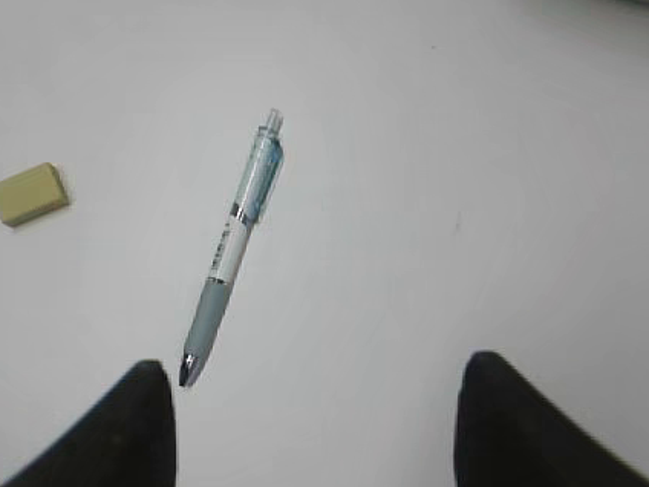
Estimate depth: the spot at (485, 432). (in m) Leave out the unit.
0.103
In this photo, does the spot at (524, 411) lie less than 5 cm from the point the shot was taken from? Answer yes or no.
No.
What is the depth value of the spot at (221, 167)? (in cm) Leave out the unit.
38.8
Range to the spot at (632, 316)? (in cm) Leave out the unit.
37.4
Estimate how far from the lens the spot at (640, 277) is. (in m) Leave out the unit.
0.377
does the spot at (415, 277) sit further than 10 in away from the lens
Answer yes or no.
Yes.
